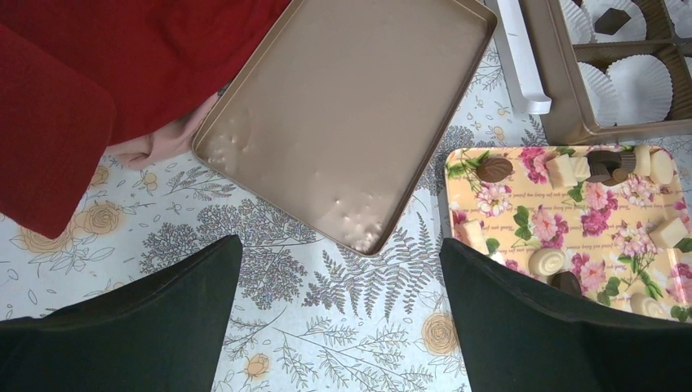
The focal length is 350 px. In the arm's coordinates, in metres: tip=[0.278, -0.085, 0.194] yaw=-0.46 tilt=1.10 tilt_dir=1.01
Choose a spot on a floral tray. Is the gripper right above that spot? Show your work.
Floral tray: at (589, 220)
Spot straight below the gripper: (308, 261)
Gap right in the picture ~ 0.310 m
Gap up in the picture ~ 0.046 m
Picture right, in the arm's axes = (cos(yaw), sin(yaw)) = (cos(-0.46), sin(-0.46)) = (0.896, -0.444)
Picture up, in the arm's axes = (-sin(yaw), cos(yaw)) = (0.444, 0.896)
Move = gap right * picture right + gap up * picture up = 0.310 * (0.896, -0.444) + 0.046 * (0.444, 0.896) = (0.298, -0.096) m
Target = tip + move = (0.278, -0.085) + (0.298, -0.096) = (0.576, -0.181) m
Distance to move = sqrt(0.298**2 + (-0.096)**2) = 0.313 m
Lined up (within 0.02 m)? 0.313 >= 0.02, so no
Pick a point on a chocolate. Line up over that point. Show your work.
Chocolate: at (496, 167)
Spot straight below the gripper: (308, 261)
Gap right in the picture ~ 0.193 m
Gap up in the picture ~ 0.097 m
Picture right, in the arm's axes = (cos(yaw), sin(yaw)) = (cos(-0.46), sin(-0.46)) = (0.896, -0.444)
Picture up, in the arm's axes = (-sin(yaw), cos(yaw)) = (0.444, 0.896)
Move = gap right * picture right + gap up * picture up = 0.193 * (0.896, -0.444) + 0.097 * (0.444, 0.896) = (0.216, 0.001) m
Target = tip + move = (0.278, -0.085) + (0.216, 0.001) = (0.494, -0.084) m
Distance to move = sqrt(0.216**2 + 0.001**2) = 0.216 m
Already lined up (within 0.02 m)? 0.216 >= 0.02, so no
